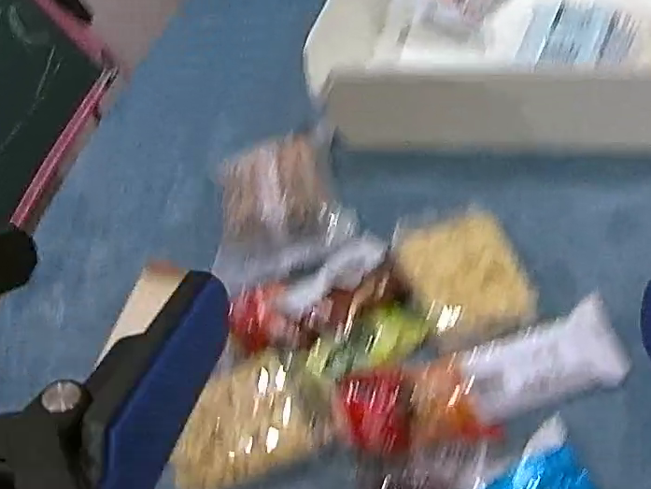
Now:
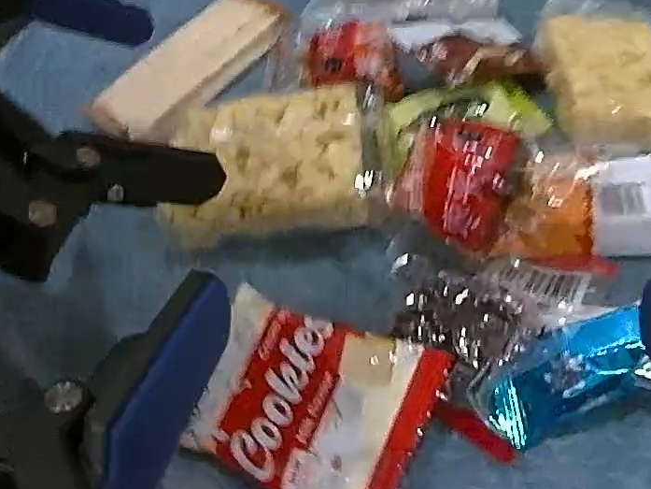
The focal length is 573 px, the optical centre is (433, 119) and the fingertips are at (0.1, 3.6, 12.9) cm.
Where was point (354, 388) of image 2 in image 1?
out of view
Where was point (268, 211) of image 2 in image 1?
[251, 469]
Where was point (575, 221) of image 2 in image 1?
[459, 420]
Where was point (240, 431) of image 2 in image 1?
out of view
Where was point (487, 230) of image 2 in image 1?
[402, 440]
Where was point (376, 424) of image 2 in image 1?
out of view
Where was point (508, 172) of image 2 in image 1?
[402, 399]
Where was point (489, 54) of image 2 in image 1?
[363, 296]
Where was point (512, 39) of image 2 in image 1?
[377, 259]
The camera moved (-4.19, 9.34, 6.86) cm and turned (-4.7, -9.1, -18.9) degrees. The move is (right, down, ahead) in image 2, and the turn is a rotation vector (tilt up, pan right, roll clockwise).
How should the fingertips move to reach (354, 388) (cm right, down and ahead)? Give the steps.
Match in image 1: out of view, so can't triangulate
Estimated depth ≈ 16.3 cm
Right of the camera ≈ -2.5 cm
Down from the camera ≈ 8.4 cm
Offset = (right, down, depth) - fingertips = (-2.5, 8.4, 16.3) - (0.1, 3.6, 12.9) = (-2.6, 4.8, 3.4) cm
If I closed now, would that point be between the fingertips? no
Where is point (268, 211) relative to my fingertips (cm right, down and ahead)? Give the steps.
Match in image 1: (251, 469)
Lens distortion: too large to triangulate
Estimated depth ≈ 21.0 cm
Right of the camera ≈ -6.3 cm
Down from the camera ≈ 3.5 cm
Offset = (right, down, depth) - fingertips = (-6.3, 3.5, 21.0) - (0.1, 3.6, 12.9) = (-6.4, -0.1, 8.1) cm
If I closed now, would that point be between the fingertips? no
